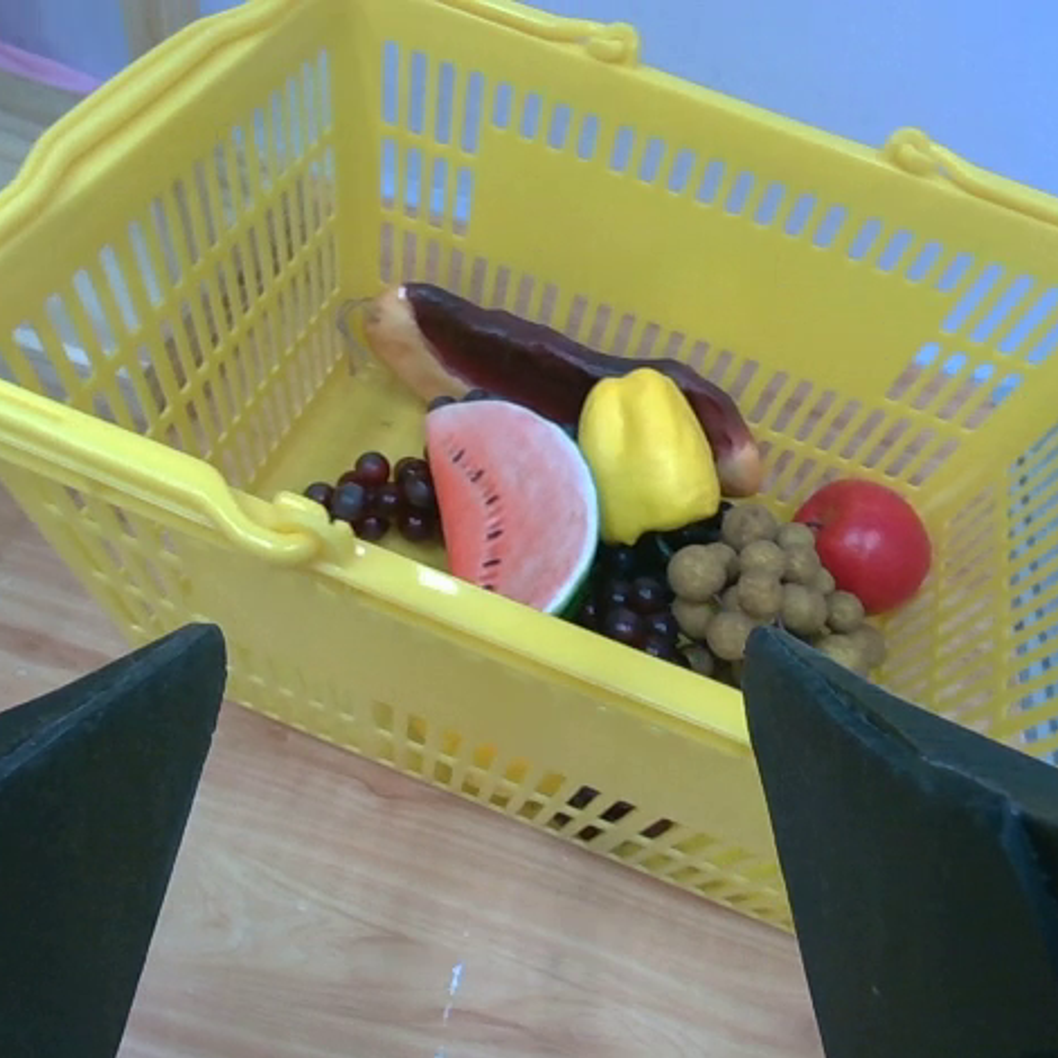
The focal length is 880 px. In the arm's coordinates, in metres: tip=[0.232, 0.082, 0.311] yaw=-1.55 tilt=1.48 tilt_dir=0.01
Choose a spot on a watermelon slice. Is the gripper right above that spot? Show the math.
Watermelon slice: pixel (516, 494)
Spot straight below the gripper: (380, 961)
Offset right in the picture ~ 0.043 m
Offset up in the picture ~ 0.196 m
Picture right, in the arm's axes = (cos(yaw), sin(yaw)) = (cos(-1.55), sin(-1.55)) = (0.021, -1.000)
Picture up, in the arm's axes = (-sin(yaw), cos(yaw)) = (1.000, 0.021)
Move = offset right * picture right + offset up * picture up = 0.043 * (0.021, -1.000) + 0.196 * (1.000, 0.021) = (0.197, -0.039) m
New position = tip + move = (0.232, 0.082) + (0.197, -0.039) = (0.429, 0.043) m
Length of the move = sqrt(0.197**2 + (-0.039)**2) = 0.201 m
Lined up (within 0.02 m)? 0.201 >= 0.02, so no
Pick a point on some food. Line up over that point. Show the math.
Food: pixel (642, 440)
Spot straight below the gripper: (380, 961)
Offset right in the picture ~ 0.107 m
Offset up in the picture ~ 0.230 m
Picture right, in the arm's axes = (cos(yaw), sin(yaw)) = (cos(-1.55), sin(-1.55)) = (0.021, -1.000)
Picture up, in the arm's axes = (-sin(yaw), cos(yaw)) = (1.000, 0.021)
Move = offset right * picture right + offset up * picture up = 0.107 * (0.021, -1.000) + 0.230 * (1.000, 0.021) = (0.232, -0.102) m
New position = tip + move = (0.232, 0.082) + (0.232, -0.102) = (0.464, -0.020) m
Length of the move = sqrt(0.232**2 + (-0.102)**2) = 0.253 m
Lined up before the move (within 0.02 m)? 0.253 >= 0.02, so no
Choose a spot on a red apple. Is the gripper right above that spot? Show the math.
Red apple: pixel (872, 541)
Spot straight below the gripper: (380, 961)
Offset right in the picture ~ 0.248 m
Offset up in the picture ~ 0.208 m
Picture right, in the arm's axes = (cos(yaw), sin(yaw)) = (cos(-1.55), sin(-1.55)) = (0.021, -1.000)
Picture up, in the arm's axes = (-sin(yaw), cos(yaw)) = (1.000, 0.021)
Move = offset right * picture right + offset up * picture up = 0.248 * (0.021, -1.000) + 0.208 * (1.000, 0.021) = (0.213, -0.244) m
New position = tip + move = (0.232, 0.082) + (0.213, -0.244) = (0.445, -0.162) m
Length of the move = sqrt(0.213**2 + (-0.244)**2) = 0.324 m
Lined up (within 0.02 m)? 0.324 >= 0.02, so no
